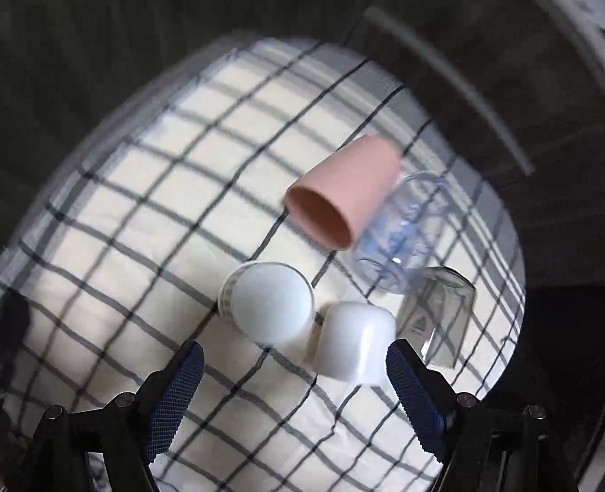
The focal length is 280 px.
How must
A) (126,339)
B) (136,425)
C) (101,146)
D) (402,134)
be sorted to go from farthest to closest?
(402,134) > (101,146) > (126,339) > (136,425)

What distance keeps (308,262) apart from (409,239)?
0.10 m

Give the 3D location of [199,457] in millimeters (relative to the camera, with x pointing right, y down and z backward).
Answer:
(-103, 209, -200)

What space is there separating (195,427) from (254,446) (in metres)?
0.06

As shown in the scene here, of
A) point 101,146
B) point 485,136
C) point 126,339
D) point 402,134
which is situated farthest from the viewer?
point 485,136

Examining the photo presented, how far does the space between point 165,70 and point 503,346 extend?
3.508 ft

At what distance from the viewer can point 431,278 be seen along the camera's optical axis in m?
0.25

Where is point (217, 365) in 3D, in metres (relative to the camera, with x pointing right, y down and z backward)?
(-0.078, 0.109, -0.227)

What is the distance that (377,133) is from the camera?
12.56 inches

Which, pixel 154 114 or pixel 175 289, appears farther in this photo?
pixel 154 114

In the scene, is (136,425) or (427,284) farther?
(427,284)

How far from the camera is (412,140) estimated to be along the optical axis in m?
0.33

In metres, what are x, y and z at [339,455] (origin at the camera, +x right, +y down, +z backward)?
(0.043, 0.228, -0.235)

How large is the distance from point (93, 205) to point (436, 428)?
315mm

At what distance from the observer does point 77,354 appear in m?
0.19

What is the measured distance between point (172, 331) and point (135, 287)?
5.5 cm

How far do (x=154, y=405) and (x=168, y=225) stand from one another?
0.20 m

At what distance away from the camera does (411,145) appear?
1.081 feet

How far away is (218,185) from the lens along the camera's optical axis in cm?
25.8

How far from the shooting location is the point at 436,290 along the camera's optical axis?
0.801 feet

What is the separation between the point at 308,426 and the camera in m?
0.23

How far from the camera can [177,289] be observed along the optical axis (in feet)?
0.76

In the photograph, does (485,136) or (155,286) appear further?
(485,136)
